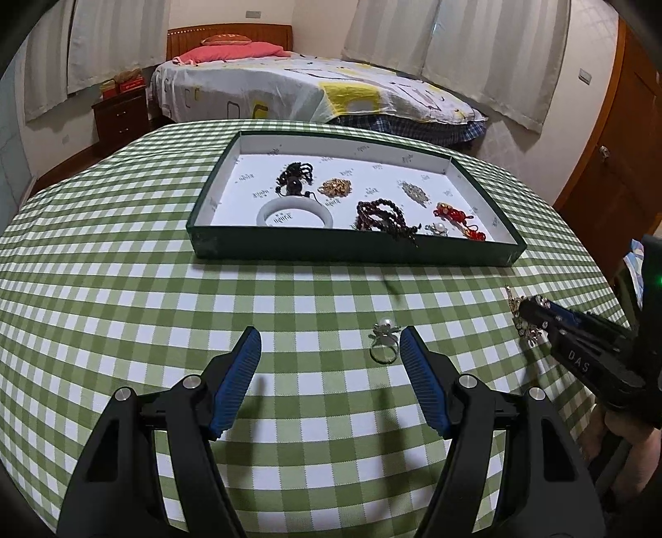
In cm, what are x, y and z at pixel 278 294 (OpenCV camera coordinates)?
(-3.7, 2.0, 17.9)

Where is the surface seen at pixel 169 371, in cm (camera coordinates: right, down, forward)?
(-10.0, 6.5, 12.5)

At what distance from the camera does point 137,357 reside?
12.4 centimetres

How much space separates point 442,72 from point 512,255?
5.796 feet

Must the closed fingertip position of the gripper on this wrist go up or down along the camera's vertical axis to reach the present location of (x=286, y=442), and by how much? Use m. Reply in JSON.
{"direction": "down", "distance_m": 0.061}

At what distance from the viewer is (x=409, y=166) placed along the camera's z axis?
35.9 centimetres

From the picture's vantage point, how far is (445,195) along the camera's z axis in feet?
1.058

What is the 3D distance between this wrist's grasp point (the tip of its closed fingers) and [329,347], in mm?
32

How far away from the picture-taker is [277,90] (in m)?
0.550

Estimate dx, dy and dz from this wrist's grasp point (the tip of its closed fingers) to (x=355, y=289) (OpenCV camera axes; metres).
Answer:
(0.018, -0.017, 0.062)

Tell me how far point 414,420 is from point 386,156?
0.338 m

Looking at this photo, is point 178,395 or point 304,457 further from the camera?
point 304,457

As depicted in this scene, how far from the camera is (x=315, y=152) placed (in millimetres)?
331

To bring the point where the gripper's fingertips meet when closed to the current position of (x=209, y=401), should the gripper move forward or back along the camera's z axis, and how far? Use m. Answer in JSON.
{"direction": "back", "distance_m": 0.064}

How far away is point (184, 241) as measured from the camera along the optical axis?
0.648 ft

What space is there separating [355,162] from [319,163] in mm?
53

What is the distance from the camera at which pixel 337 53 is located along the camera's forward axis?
5.693 ft

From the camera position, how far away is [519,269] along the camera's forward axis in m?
0.247

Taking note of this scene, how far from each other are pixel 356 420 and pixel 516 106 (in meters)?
1.813

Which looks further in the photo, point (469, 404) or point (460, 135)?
point (460, 135)

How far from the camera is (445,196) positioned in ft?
1.046

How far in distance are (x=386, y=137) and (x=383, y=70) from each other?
1514 mm

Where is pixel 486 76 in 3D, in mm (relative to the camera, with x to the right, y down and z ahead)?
(965, -1182, 1025)

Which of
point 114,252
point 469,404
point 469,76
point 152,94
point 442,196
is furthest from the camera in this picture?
point 152,94

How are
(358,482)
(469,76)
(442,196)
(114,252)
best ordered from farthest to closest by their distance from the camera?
1. (469,76)
2. (442,196)
3. (114,252)
4. (358,482)

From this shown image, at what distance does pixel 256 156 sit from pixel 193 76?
1.125 m

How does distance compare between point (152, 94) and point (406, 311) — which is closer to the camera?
point (406, 311)
